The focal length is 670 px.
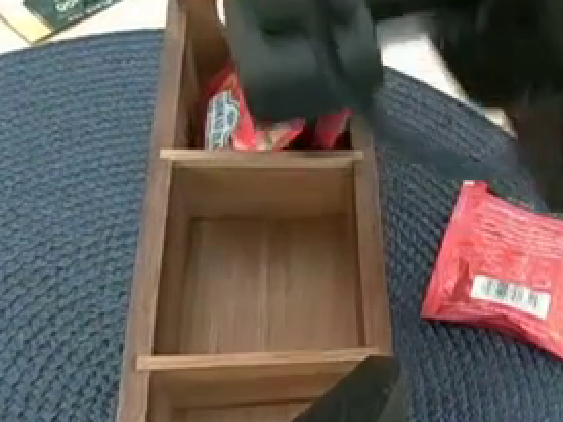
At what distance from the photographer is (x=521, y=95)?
0.17 meters

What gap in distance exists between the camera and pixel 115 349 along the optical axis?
0.26 m

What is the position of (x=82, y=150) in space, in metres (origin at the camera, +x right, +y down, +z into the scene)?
(-0.082, -0.025, 0.307)

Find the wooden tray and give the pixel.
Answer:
(263, 275)

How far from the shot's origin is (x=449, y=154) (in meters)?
0.30

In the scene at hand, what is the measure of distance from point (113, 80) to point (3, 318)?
12.0cm

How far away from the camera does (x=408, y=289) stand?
0.860 feet

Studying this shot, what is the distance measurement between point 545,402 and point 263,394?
10.6 centimetres

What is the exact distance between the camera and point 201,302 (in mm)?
249

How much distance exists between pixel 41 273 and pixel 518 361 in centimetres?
18.6

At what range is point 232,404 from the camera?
22.4 cm

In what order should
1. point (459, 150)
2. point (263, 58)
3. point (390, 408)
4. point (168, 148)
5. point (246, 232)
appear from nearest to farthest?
1. point (390, 408)
2. point (263, 58)
3. point (168, 148)
4. point (246, 232)
5. point (459, 150)

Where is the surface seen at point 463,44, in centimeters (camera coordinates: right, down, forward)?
(4.9, -4.5, 17.5)

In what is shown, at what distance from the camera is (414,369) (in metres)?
0.24

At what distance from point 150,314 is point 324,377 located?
5.5 cm

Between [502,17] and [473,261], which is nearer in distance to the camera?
[502,17]

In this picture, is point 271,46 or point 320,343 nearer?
point 271,46

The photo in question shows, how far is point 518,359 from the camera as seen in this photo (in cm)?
24.2
